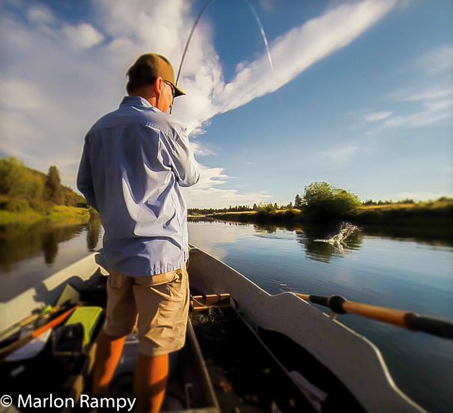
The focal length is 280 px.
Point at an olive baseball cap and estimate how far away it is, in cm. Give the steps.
Position in the image: (154, 70)
Edge pixels: (135, 62), (185, 92)
Apparent span = sqrt((185 - 135)^2 + (92 - 62)^2) = 58 px
Physical span: about 26.1 cm
Depth = focal length * physical span / apparent span = 280 * 26.1 / 58 = 126.0 cm
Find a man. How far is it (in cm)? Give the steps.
Position in the image: (142, 227)
Edge pixels: (142, 56), (142, 411)
Apparent span = 411 - 56 = 355 px
Physical span: about 146.6 cm
Depth = focal length * physical span / apparent span = 280 * 146.6 / 355 = 115.6 cm
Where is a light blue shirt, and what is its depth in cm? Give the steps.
Position in the image: (139, 187)
Edge pixels: (130, 96), (149, 274)
Apparent span = sqrt((149 - 130)^2 + (274 - 96)^2) = 179 px
Physical span: about 72.5 cm
Depth = focal length * physical span / apparent span = 280 * 72.5 / 179 = 113.4 cm
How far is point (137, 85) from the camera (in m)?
1.232
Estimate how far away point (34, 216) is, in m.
1.690
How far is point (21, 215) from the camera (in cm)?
162.2
